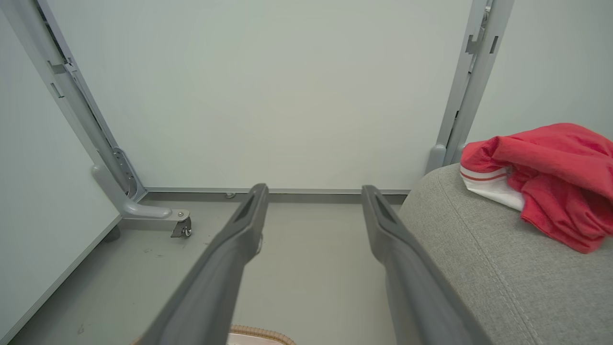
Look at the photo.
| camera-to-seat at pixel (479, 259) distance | 10.0 inches |
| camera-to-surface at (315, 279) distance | 23.1 inches |
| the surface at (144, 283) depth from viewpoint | 23.6 inches |
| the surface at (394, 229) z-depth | 3.2 inches |
